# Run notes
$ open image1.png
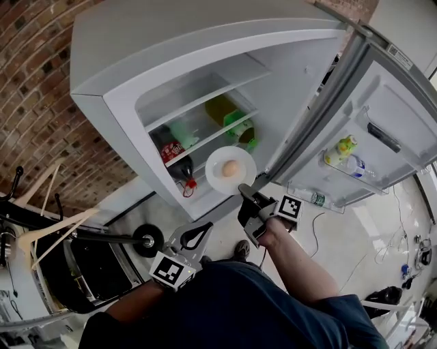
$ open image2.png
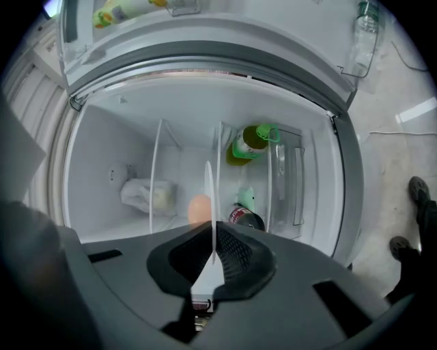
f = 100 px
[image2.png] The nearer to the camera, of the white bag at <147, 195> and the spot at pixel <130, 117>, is the spot at pixel <130, 117>.
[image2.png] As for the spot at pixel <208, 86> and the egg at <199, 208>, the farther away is the spot at pixel <208, 86>.
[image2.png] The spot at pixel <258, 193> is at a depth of 58.5 cm.
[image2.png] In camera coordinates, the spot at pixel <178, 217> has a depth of 52.3 cm.
